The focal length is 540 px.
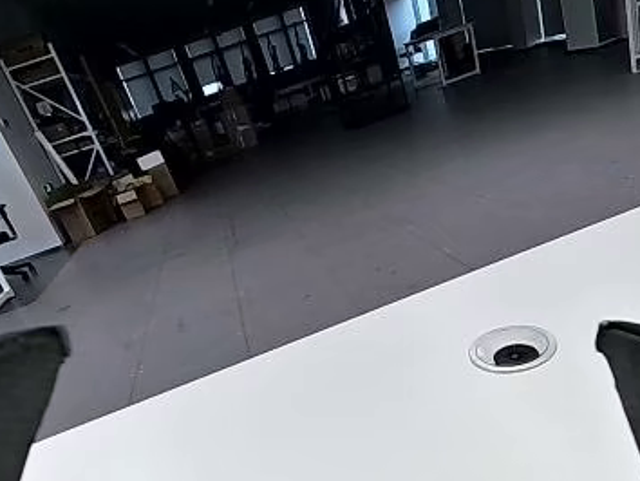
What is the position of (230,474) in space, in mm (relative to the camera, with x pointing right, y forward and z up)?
(-67, 393, -174)

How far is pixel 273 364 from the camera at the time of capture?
0.551 m

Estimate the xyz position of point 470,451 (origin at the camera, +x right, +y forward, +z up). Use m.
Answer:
(0.096, 0.327, -0.134)

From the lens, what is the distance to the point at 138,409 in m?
0.559

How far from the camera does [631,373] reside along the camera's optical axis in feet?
0.268

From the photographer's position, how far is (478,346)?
444mm

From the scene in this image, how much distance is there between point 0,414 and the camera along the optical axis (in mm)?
81

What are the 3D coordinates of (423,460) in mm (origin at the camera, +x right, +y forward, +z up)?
(67, 335, -142)

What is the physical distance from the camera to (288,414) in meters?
0.444

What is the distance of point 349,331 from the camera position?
563mm

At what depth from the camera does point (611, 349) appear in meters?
0.088

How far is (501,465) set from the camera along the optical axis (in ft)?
1.001

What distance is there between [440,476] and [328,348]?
242 millimetres
